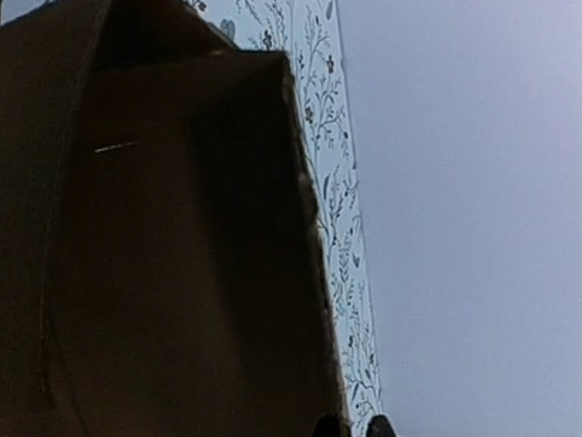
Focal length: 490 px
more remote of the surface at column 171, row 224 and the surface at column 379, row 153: The surface at column 379, row 153.
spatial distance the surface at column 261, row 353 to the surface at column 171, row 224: 41 mm.
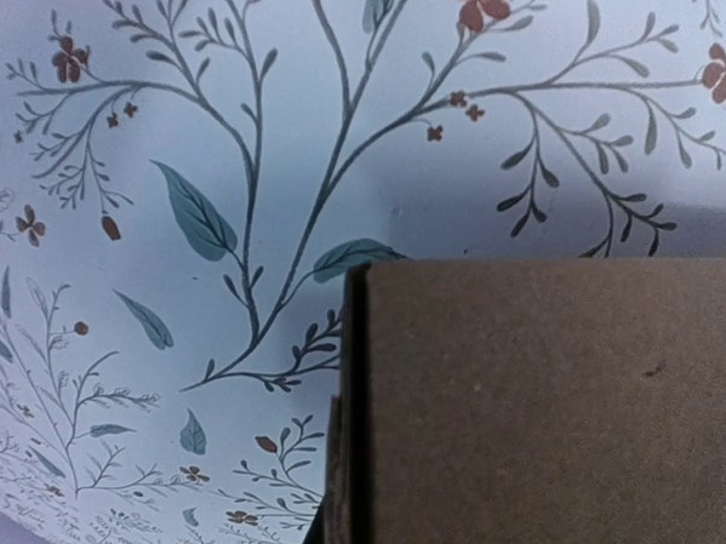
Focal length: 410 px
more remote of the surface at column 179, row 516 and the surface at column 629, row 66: The surface at column 179, row 516.
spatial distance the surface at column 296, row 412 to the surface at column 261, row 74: 110 mm.
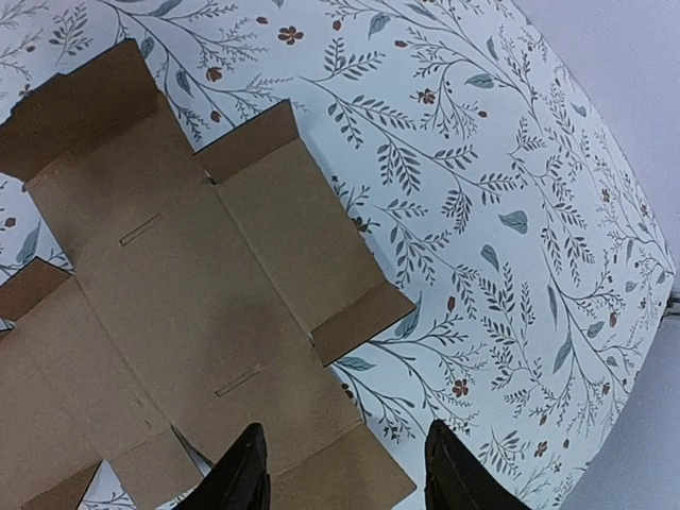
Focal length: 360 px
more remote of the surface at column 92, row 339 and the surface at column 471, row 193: The surface at column 471, row 193.
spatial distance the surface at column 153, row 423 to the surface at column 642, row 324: 482 mm.
